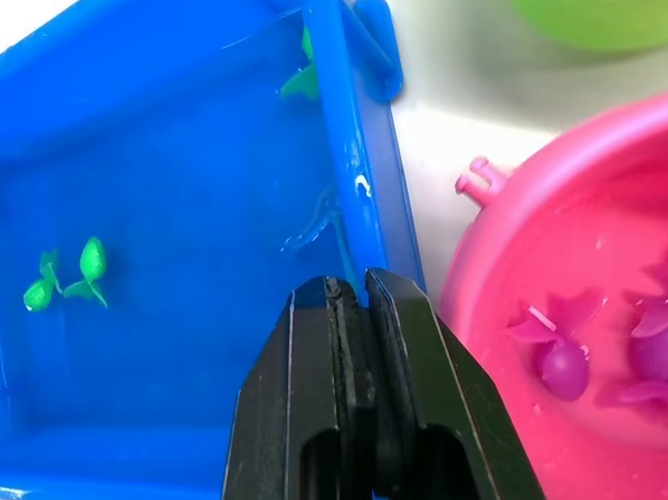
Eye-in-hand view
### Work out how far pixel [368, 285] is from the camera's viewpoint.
Around 0.09 meters.

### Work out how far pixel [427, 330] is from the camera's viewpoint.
Around 0.07 meters.

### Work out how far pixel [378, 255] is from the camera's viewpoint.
Around 0.11 meters.

